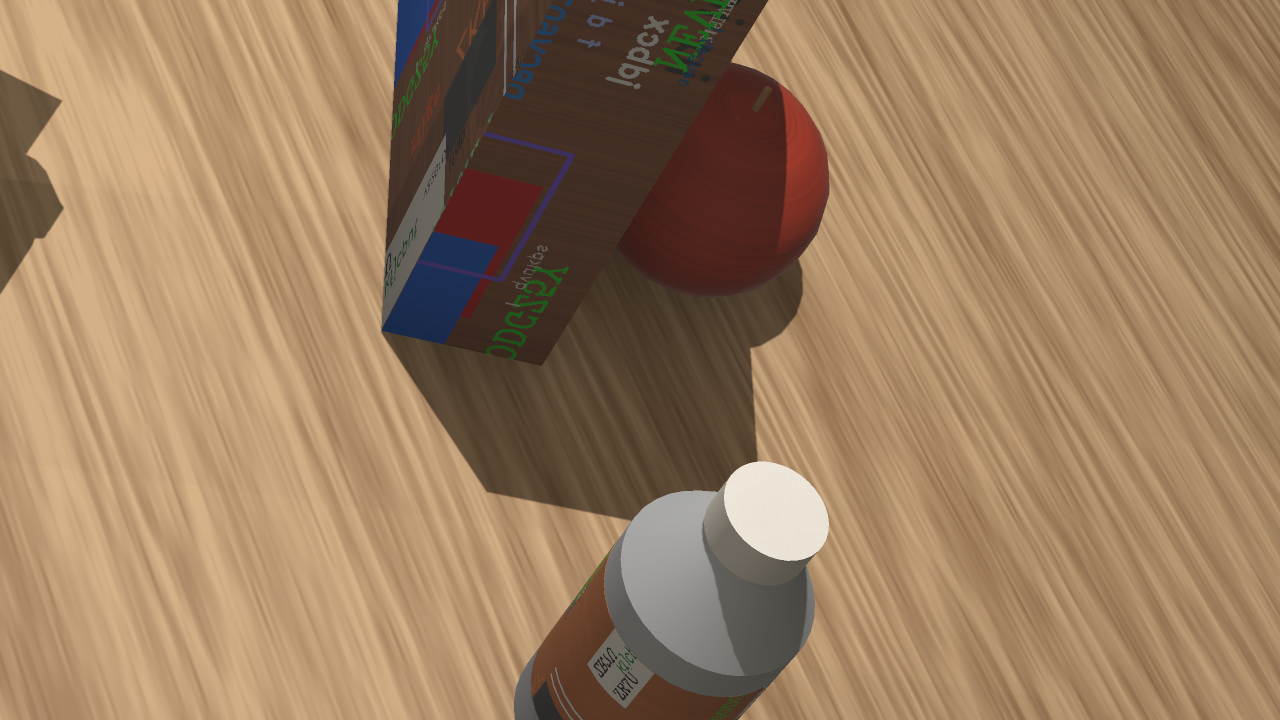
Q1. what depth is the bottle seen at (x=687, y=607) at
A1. I'd say 62.3 cm.

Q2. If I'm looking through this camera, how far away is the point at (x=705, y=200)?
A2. I'd say 76.4 cm.

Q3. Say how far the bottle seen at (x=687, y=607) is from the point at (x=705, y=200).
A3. It's about 18.3 cm.

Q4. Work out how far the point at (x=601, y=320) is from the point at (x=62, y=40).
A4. Roughly 19.9 cm.

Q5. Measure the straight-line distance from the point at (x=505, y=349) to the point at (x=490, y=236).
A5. Roughly 5.7 cm.

